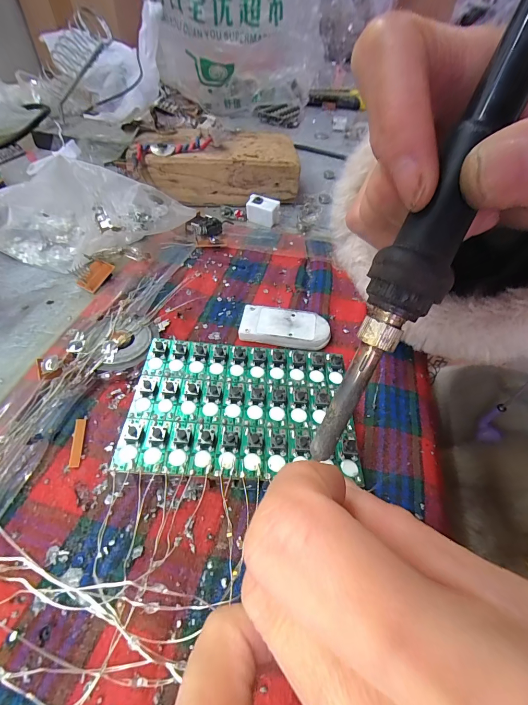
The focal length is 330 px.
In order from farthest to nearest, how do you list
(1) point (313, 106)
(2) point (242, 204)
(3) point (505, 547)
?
(1) point (313, 106) > (2) point (242, 204) > (3) point (505, 547)

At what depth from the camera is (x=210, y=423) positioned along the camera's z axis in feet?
0.45

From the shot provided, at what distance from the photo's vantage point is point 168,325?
7.55 inches

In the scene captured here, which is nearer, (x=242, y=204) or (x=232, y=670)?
(x=232, y=670)

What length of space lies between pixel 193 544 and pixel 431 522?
0.09 metres

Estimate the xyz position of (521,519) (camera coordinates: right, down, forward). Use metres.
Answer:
(0.157, 0.102, 0.202)

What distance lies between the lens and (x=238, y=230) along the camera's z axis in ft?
0.88

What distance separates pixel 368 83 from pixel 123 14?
0.70 m

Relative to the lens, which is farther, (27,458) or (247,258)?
(247,258)

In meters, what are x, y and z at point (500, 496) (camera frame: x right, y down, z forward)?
(0.153, 0.093, 0.215)

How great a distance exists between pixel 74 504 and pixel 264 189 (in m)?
0.27

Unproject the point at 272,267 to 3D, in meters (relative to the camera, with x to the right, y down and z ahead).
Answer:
(0.006, -0.062, 0.241)

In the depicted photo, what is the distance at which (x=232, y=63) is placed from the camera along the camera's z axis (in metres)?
0.44

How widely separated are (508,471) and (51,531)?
26.3 centimetres

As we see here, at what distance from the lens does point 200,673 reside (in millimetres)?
61

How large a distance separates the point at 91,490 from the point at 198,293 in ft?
0.41

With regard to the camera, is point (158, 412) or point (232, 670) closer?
point (232, 670)

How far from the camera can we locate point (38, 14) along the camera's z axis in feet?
1.80

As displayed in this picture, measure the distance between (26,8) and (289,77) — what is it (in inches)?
17.57

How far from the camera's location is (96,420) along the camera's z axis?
0.15 metres

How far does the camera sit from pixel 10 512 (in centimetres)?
12.3

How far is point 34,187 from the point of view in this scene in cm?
23.1

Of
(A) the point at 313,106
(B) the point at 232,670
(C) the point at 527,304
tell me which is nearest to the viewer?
(B) the point at 232,670
